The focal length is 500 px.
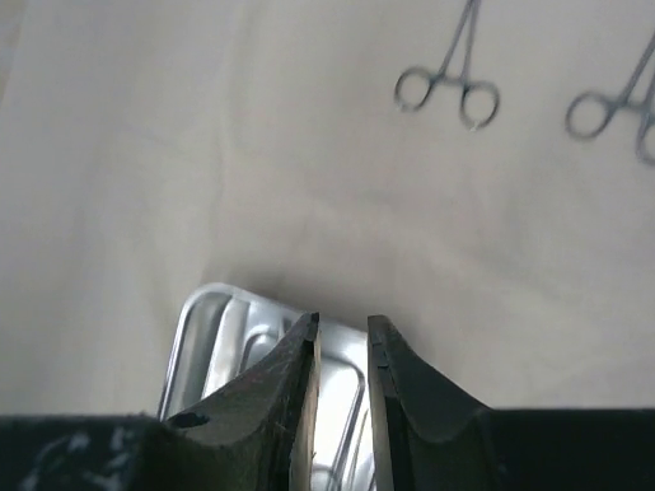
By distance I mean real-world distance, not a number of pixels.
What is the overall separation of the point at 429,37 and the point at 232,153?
16.0cm

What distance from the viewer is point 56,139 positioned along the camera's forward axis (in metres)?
0.423

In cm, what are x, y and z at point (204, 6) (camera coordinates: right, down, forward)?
(-9.2, -17.8, 37.9)

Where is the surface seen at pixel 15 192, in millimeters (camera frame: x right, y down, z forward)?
(-264, -45, 437)

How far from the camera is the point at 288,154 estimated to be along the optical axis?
358 mm

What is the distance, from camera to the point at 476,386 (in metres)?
0.316

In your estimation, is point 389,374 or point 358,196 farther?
point 358,196

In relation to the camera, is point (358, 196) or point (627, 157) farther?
point (358, 196)

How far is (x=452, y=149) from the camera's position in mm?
321

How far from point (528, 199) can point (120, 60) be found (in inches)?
12.87

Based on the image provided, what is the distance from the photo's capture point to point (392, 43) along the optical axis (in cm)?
33.3

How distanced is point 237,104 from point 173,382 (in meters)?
0.213

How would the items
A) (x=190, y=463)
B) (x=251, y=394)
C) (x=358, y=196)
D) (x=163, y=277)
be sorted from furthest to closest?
1. (x=163, y=277)
2. (x=358, y=196)
3. (x=251, y=394)
4. (x=190, y=463)

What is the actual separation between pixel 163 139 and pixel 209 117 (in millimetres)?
42

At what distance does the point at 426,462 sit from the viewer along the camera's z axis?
52mm

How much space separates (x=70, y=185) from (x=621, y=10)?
0.417m

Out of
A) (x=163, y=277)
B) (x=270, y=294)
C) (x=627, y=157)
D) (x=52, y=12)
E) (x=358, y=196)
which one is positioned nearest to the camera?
(x=627, y=157)

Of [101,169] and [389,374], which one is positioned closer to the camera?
[389,374]

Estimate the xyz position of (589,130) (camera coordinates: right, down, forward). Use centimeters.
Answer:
(16.0, -7.0, 29.4)

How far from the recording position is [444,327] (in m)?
0.323

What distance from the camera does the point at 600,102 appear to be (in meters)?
0.292

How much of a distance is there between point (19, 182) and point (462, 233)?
37.0cm

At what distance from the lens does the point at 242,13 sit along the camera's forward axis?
0.368 m
